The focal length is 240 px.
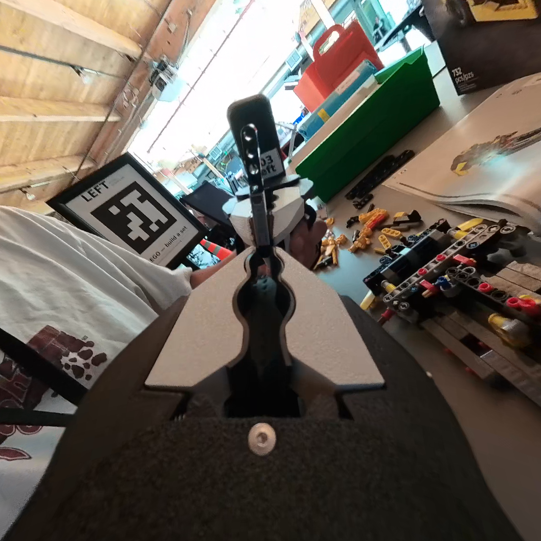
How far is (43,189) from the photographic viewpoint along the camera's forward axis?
14.941 ft

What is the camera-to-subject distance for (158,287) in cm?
42.4

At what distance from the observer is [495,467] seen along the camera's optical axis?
0.113 m

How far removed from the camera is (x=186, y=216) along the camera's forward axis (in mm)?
733

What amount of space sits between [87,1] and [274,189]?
471.2 centimetres

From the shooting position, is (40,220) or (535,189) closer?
(535,189)

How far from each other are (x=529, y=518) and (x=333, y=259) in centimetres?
26.9

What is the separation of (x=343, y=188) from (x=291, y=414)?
0.456 m

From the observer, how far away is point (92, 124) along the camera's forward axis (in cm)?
450.5

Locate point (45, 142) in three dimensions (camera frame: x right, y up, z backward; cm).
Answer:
(-370.7, 208.8, -390.7)

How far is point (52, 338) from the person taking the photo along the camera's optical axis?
0.822 ft

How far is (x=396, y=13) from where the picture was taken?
3.786 metres

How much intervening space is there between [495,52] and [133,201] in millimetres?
755

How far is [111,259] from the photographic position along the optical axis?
38.4 cm

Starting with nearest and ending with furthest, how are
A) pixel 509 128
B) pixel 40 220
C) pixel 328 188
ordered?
pixel 509 128
pixel 40 220
pixel 328 188

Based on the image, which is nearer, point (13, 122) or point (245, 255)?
point (245, 255)

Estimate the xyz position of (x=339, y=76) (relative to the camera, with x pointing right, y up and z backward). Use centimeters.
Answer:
(32.7, 91.7, -116.1)

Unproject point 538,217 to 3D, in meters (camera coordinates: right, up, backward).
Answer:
(0.171, 0.033, -0.157)

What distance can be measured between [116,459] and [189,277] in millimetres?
438

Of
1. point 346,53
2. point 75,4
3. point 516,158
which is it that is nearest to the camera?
point 516,158

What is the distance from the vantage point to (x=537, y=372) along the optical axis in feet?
0.392

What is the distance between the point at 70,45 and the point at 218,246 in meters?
3.366
